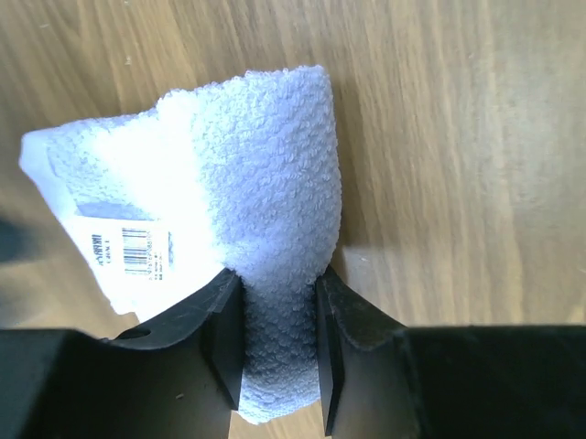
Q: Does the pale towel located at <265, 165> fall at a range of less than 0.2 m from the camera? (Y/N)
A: Y
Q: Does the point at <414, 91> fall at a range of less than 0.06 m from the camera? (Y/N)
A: N
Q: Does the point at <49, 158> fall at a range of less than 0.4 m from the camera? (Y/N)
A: Y
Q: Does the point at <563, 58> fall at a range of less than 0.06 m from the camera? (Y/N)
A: N
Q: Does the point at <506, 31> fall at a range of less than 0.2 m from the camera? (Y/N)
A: Y
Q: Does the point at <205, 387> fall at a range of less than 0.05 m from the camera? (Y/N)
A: N
